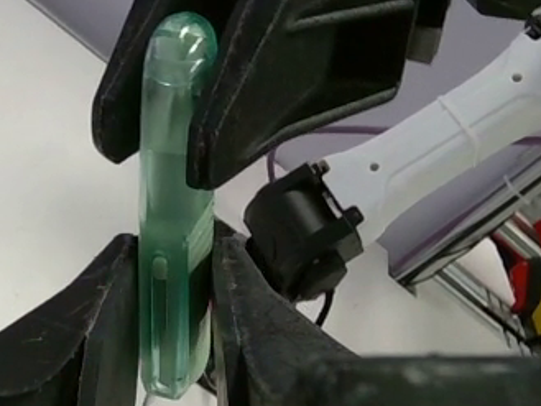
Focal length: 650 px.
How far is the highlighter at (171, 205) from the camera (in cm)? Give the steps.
Real size ≈ 1.4 cm
Edge pixels: (140, 205), (212, 206)
Size in the image = √((212 − 140)² + (206 − 205)²) = 72 px
Distance from the camera = focal length × real size / size in the image = 650 × 1.4 / 72 = 12.6 cm
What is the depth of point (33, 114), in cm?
57.7
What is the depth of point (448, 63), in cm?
73.4
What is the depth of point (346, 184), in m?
0.478
